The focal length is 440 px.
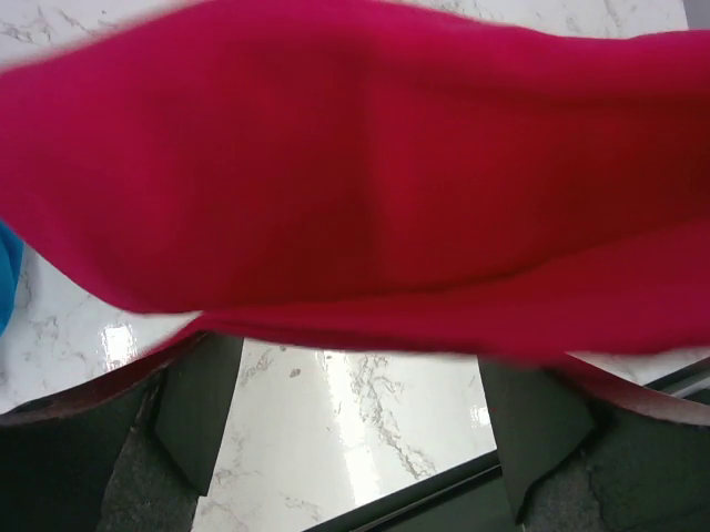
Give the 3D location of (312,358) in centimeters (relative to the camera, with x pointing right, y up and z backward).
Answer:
(-4.5, -8.4, -40.0)

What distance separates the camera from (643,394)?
7.9 centimetres

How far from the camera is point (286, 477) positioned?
1.258ft

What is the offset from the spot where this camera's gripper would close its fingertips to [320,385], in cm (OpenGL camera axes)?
(-3.6, -9.0, -25.2)

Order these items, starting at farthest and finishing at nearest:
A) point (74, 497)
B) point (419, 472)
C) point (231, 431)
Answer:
point (419, 472) > point (231, 431) > point (74, 497)

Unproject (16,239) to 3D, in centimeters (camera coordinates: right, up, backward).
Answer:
(-25.0, 2.0, -31.1)

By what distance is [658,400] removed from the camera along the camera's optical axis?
2.95 inches

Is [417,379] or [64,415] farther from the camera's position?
[417,379]

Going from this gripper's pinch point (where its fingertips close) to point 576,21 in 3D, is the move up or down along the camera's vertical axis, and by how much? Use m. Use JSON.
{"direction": "up", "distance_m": 0.341}

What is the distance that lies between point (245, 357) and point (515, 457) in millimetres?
305

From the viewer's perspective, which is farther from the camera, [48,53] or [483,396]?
[483,396]

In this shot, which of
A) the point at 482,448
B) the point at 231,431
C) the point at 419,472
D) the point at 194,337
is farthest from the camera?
the point at 482,448

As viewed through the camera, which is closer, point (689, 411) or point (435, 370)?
point (689, 411)

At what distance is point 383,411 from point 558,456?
1.153ft

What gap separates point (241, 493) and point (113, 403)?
1.137 ft

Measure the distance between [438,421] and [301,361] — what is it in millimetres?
158

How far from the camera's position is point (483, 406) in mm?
461

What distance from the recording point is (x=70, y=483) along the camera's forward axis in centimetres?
6.2

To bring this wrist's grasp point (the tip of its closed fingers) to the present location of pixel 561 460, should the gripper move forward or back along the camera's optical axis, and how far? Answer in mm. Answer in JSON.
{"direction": "back", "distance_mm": 65}

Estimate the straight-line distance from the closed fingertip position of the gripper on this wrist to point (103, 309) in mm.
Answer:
282

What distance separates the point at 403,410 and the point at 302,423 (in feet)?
0.33

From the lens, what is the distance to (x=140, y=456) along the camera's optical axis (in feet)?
0.26

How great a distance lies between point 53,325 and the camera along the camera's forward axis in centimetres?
33.1

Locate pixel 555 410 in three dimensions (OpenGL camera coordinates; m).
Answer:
(0.039, -0.029, -0.087)

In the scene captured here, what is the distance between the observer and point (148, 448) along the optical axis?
3.27 inches

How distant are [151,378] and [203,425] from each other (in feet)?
0.10

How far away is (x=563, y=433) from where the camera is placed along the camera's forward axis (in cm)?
8.4
